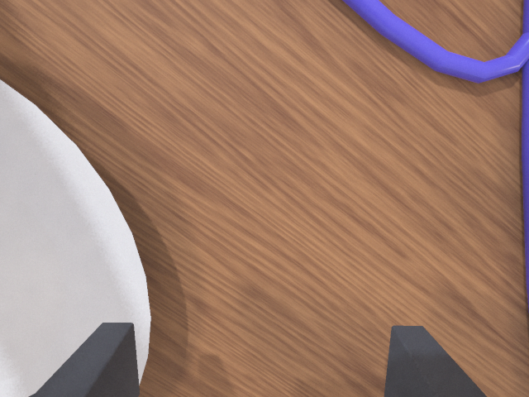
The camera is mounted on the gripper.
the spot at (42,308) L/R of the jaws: Left
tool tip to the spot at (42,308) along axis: 4 cm
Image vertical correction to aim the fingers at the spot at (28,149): Up
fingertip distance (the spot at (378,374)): 8 cm
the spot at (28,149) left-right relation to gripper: Left
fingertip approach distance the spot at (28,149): 3 cm
